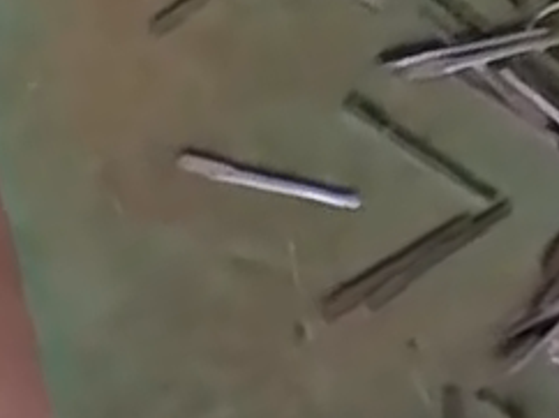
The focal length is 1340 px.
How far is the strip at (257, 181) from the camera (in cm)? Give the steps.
Endpoints: (176, 157), (361, 205)
Real size ≈ 7.1 cm
Size in the image = sqrt((361 - 176)^2 + (205 - 157)^2) = 191 px
Depth = focal length * real size / size in the image = 1340 * 7.1 / 191 = 49.8 cm
